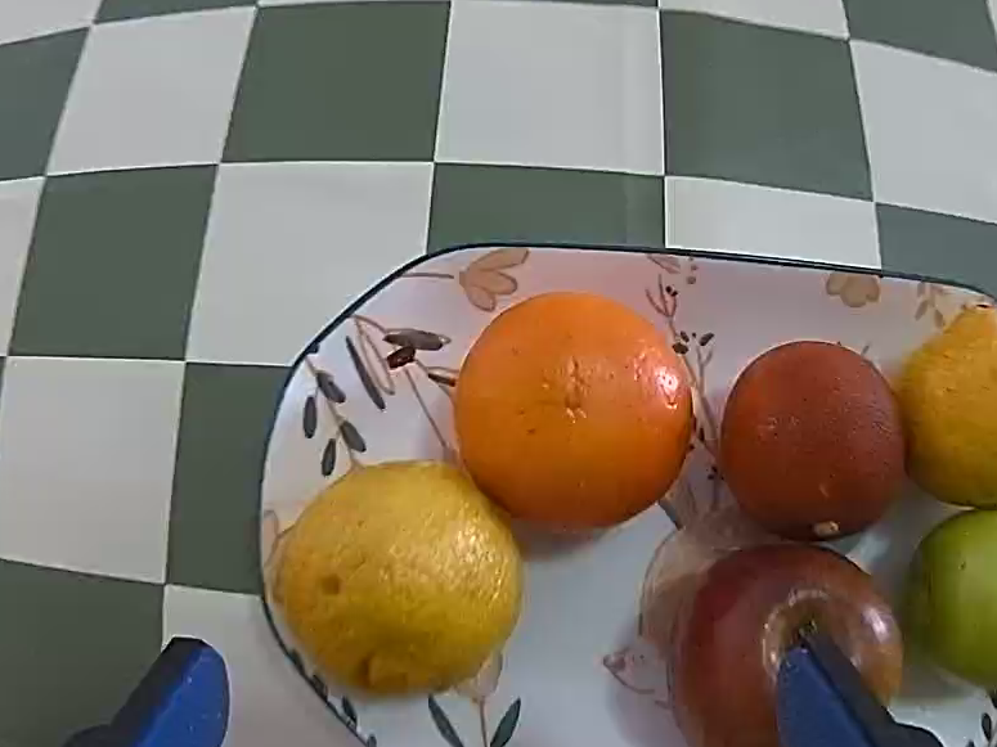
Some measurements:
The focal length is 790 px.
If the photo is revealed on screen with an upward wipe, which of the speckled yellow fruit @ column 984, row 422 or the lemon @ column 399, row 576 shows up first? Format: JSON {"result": "the lemon"}
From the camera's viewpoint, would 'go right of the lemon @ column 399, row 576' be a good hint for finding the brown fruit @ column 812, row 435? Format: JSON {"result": "yes"}
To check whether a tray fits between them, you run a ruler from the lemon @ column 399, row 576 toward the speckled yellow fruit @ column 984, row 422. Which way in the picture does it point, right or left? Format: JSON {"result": "right"}
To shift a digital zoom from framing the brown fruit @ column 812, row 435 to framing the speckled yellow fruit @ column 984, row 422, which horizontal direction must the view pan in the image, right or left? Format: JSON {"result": "right"}
